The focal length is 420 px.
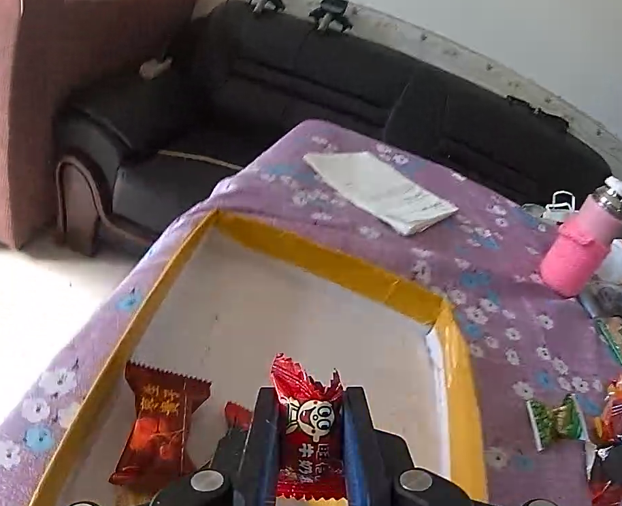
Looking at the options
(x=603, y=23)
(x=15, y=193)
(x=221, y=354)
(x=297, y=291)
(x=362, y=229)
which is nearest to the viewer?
(x=221, y=354)

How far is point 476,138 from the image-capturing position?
1.409 meters

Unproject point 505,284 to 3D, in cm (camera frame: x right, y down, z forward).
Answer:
(23.4, 3.4, 46.6)

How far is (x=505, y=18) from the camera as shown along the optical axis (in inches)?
53.31

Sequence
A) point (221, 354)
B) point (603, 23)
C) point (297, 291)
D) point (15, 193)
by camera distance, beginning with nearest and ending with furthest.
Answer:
point (221, 354) < point (297, 291) < point (15, 193) < point (603, 23)

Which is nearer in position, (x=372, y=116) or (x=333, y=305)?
(x=333, y=305)

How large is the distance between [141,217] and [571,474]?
1.155 metres

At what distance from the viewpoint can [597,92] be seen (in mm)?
1392

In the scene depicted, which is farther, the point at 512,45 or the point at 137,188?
the point at 512,45

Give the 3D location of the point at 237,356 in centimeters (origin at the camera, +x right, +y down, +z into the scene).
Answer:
(-4.9, 6.8, 27.0)

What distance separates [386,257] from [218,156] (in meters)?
0.953

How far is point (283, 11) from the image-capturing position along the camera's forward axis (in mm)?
1480

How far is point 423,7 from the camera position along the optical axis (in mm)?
1411

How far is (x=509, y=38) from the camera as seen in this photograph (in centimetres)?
139.2

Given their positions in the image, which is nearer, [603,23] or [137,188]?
[137,188]

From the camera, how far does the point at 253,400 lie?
24.8 centimetres

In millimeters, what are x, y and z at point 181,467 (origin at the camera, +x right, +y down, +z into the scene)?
(-63, 102, 176)

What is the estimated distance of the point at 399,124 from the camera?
1.398 metres

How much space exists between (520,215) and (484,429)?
0.493 m

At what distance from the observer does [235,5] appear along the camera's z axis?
1386 millimetres

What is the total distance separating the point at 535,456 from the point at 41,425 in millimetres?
363

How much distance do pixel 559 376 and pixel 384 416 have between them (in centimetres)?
23.8

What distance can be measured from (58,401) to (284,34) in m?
1.461
